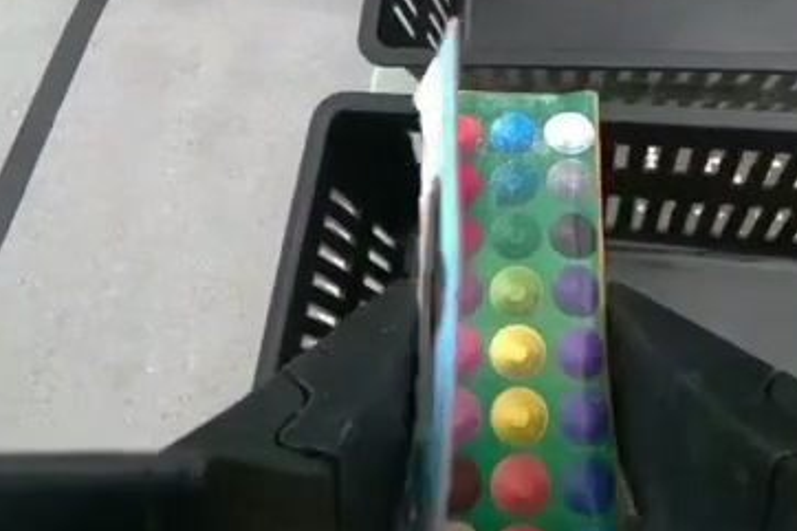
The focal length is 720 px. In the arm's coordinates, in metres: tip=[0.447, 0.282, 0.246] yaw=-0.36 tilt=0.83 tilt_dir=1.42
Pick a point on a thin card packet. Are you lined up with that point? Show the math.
Thin card packet: at (520, 322)
Going straight down, the gripper lands at: (512, 320)
Error right in the image: about 0.003 m
Error up in the image: about -0.005 m
Image right, in the arm's axes = (cos(yaw), sin(yaw)) = (cos(-0.36), sin(-0.36)) = (0.936, -0.352)
Image up, in the arm's axes = (-sin(yaw), cos(yaw)) = (0.352, 0.936)
Move = error right * image right + error up * image up = 0.003 * (0.936, -0.352) + (-0.005) * (0.352, 0.936) = (0.001, -0.006) m
Target = tip + move = (0.447, 0.282) + (0.001, -0.006) = (0.448, 0.276) m
Length of the move = sqrt(0.001^2 + (-0.006)^2) = 0.006 m
Lined up (within 0.02 m)? 0.006 < 0.02, so yes
